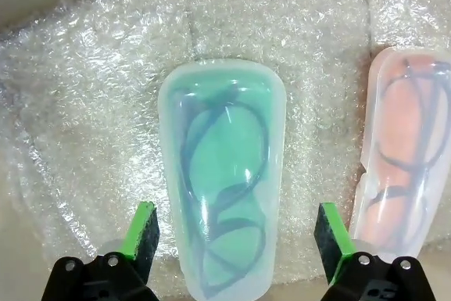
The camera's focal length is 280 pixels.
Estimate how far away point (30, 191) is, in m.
0.142
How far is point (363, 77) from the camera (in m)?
0.152
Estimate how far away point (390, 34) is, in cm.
14.0
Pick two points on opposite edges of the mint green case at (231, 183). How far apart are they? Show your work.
Real span ≈ 6.8 cm
Endpoints: (166, 183), (280, 183)
Span in the image = 280 − 166 = 114 px
